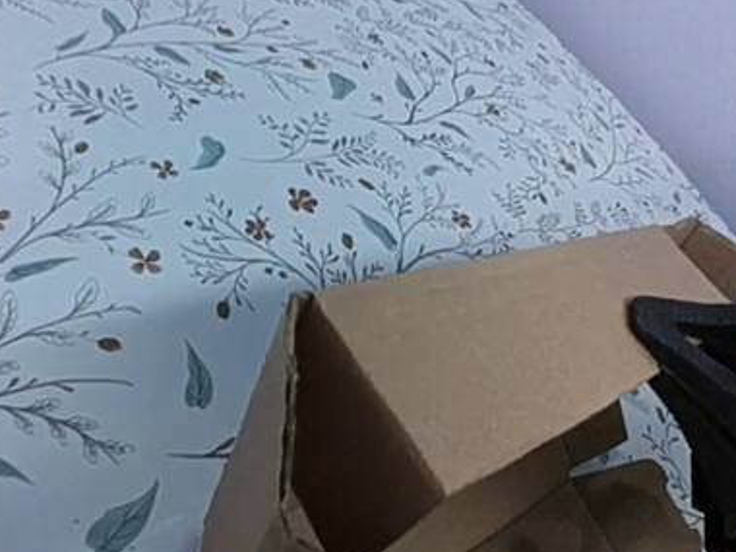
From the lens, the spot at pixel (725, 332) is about 20 centimeters away.
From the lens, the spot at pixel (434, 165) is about 40 centimeters away.
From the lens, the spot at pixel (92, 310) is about 22 centimeters away.
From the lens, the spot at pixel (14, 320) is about 20 centimeters away.
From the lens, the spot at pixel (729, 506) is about 19 centimeters away.
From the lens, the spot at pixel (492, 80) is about 54 centimeters away.
